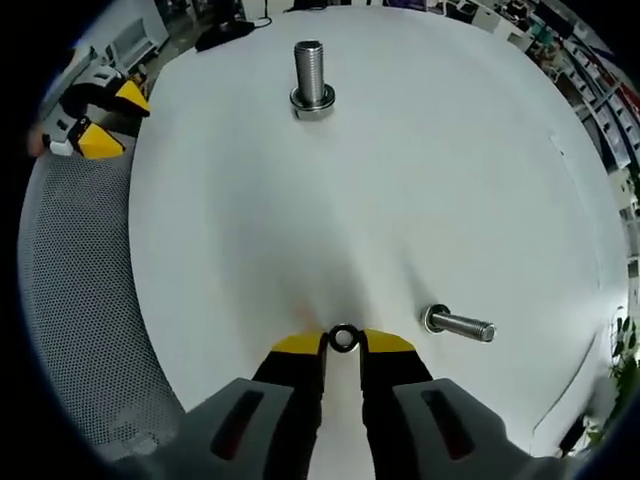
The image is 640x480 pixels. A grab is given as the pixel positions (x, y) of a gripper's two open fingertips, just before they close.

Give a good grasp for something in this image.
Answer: [[447, 350], [465, 296]]

